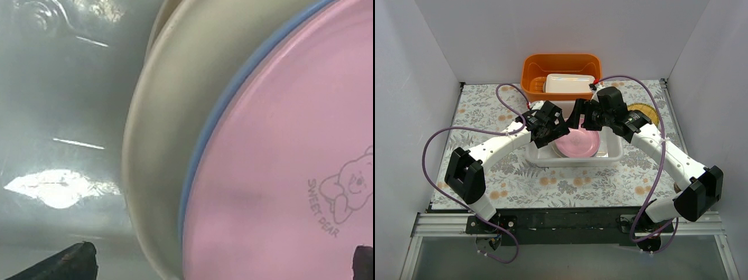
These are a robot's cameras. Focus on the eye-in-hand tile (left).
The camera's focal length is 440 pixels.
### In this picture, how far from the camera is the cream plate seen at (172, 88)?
16.8 cm

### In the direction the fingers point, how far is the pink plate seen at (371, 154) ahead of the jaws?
7.3 cm

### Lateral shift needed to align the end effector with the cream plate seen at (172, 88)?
2.0 cm to the left

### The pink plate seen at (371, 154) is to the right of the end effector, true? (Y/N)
Y

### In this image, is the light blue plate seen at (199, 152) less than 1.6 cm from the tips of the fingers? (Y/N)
N

